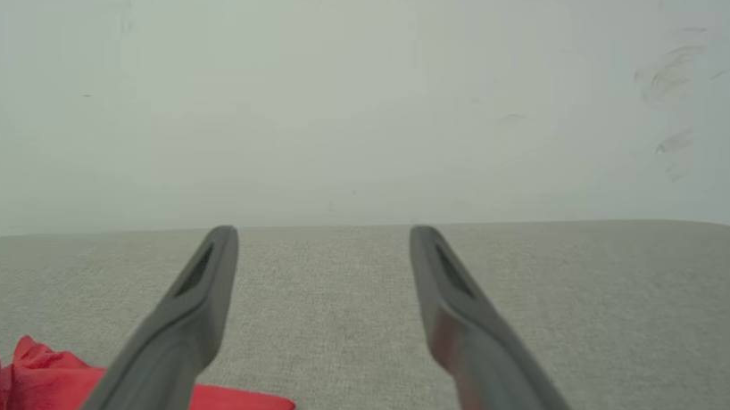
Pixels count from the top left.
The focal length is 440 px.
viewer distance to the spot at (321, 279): 38.2 cm
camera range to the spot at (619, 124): 61.3 cm
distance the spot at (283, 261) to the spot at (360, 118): 29.5 cm
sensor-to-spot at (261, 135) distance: 66.1 cm
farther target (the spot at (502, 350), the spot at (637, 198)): the spot at (637, 198)
